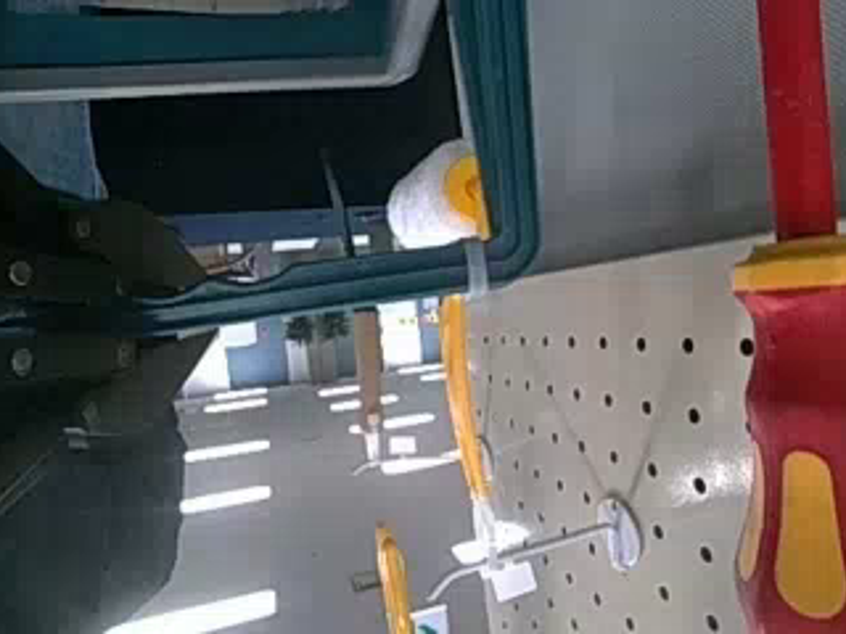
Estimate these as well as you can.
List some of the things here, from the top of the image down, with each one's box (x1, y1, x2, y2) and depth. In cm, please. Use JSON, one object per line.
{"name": "teal plastic bin", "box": [21, 0, 539, 335], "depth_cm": 13.5}
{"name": "white paint roller", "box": [389, 140, 489, 248], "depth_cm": 22.7}
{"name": "yellow tool handle", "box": [439, 296, 492, 502], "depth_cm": 25.2}
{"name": "metal pegboard hook", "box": [428, 494, 642, 602], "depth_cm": 28.5}
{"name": "yellow tool handle", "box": [375, 523, 415, 634], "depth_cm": 40.3}

